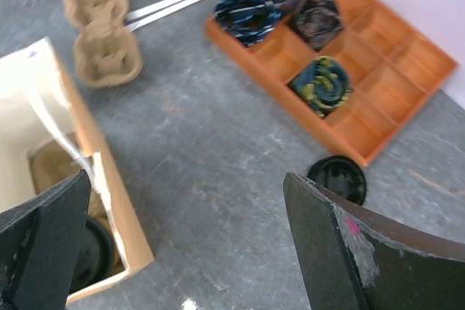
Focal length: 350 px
forward reach from the jaw tips to the bag near (117, 220): 46 mm
tool tip to the loose black lid near (337, 178): 449 mm
